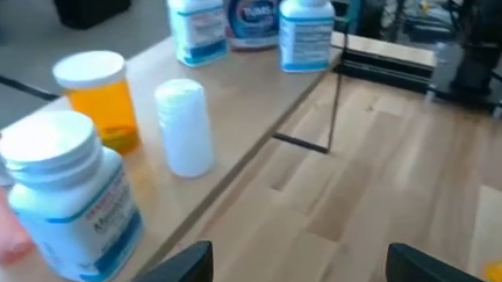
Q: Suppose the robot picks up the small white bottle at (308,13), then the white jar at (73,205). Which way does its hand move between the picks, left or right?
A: left
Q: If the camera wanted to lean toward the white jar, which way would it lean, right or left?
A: left
